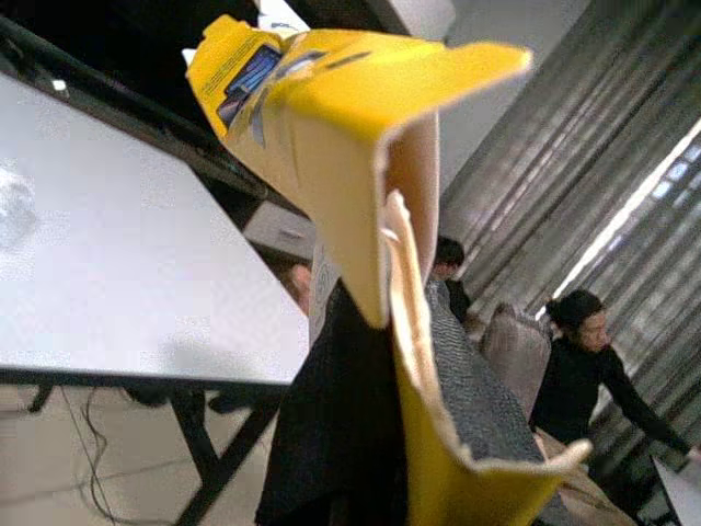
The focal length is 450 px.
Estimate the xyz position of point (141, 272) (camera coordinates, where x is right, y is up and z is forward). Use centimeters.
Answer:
(-23.4, -1.7, 49.5)

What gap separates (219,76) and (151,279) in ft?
1.291

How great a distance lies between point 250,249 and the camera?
2.632ft

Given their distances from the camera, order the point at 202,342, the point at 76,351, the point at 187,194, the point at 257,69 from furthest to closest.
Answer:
the point at 187,194 → the point at 202,342 → the point at 76,351 → the point at 257,69

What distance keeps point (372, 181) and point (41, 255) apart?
445 mm

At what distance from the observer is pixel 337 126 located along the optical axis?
0.076 metres

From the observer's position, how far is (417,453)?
7.2 cm

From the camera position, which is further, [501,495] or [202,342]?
[202,342]

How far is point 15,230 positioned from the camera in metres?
0.410

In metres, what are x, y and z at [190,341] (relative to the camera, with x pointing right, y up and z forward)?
(-0.161, -0.084, 0.443)

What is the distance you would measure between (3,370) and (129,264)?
214 millimetres

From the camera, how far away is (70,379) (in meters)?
0.328

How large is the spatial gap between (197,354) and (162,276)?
13.2cm

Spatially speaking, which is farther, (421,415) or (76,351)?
(76,351)

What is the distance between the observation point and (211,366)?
0.431 meters

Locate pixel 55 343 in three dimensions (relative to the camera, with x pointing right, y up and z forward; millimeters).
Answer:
(-224, -65, 334)

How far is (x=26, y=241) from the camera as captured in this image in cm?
41.0

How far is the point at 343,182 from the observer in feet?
0.262

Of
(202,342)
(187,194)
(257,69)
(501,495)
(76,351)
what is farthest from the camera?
(187,194)

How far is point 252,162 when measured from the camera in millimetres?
129

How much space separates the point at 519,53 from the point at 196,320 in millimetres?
466

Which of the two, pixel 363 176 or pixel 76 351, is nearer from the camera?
pixel 363 176

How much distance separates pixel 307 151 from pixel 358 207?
0.81 inches
